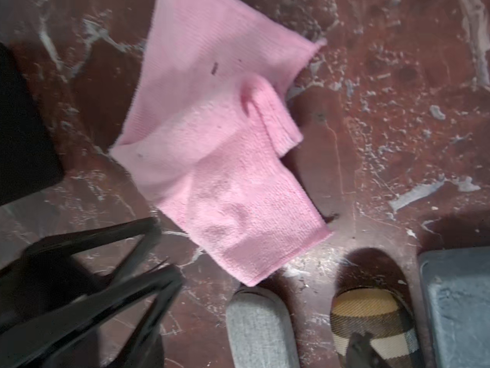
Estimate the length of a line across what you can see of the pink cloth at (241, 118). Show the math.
Physical size ~ 17.5 cm
Opposite edges: (204, 248), (270, 20)
Apparent size = sqrt((270 - 204)**2 + (248 - 20)**2) = 237 px
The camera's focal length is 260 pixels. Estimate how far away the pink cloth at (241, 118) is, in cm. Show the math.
Distance = focal length * physical size / apparent size = 260 * 17.5 / 237 = 19.2 cm
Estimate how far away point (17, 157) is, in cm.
26.5
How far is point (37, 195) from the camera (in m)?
0.349
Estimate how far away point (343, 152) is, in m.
0.180
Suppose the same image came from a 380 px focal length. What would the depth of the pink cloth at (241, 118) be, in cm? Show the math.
Distance = focal length * physical size / apparent size = 380 * 17.5 / 237 = 28.1 cm
